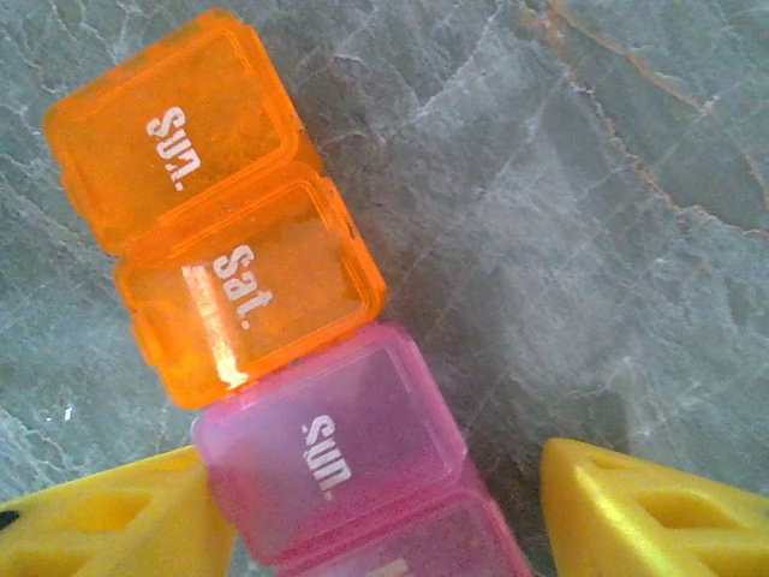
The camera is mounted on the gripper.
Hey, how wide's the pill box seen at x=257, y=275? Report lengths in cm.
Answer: 4.2 cm
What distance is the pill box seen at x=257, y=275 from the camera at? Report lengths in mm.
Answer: 78 mm
